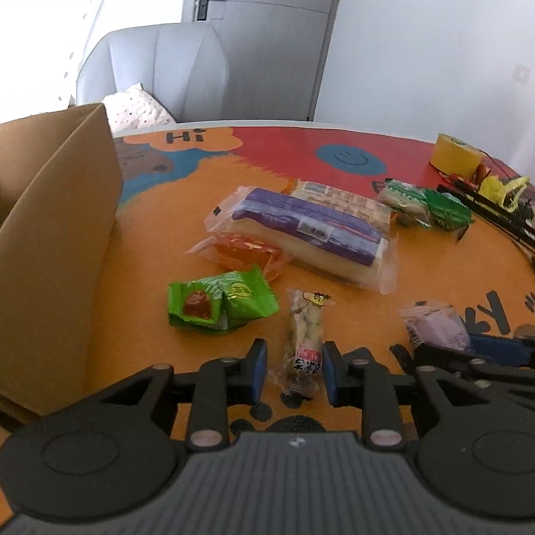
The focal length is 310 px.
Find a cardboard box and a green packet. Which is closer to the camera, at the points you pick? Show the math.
Cardboard box: pixel (45, 175), depth ≈ 9.7 cm
Green packet: pixel (223, 301), depth ≈ 16.1 cm
Compare the depths: 9.7 < 16.1
Answer: cardboard box
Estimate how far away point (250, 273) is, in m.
0.175
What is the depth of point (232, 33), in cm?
129.3
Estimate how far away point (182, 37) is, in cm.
66.7
